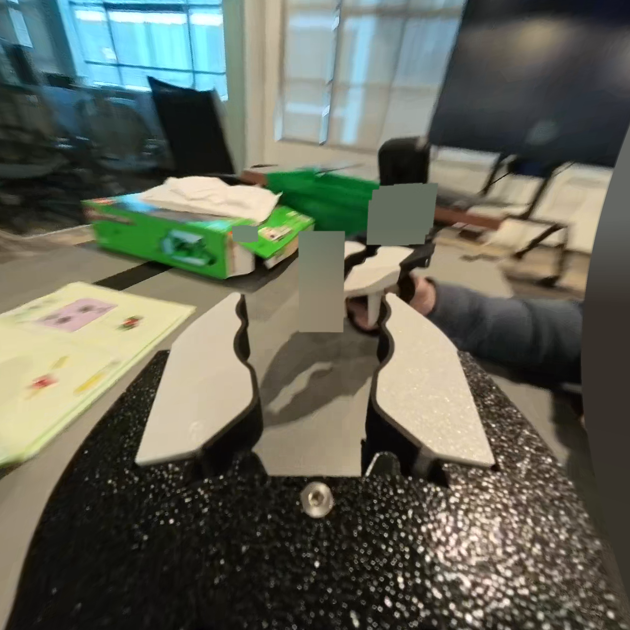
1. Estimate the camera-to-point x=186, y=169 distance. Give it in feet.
3.8
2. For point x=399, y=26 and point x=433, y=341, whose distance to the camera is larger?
point x=399, y=26
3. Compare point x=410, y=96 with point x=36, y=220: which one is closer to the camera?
point x=36, y=220
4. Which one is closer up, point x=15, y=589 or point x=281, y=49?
point x=15, y=589
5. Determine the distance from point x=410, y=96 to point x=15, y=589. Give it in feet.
14.5
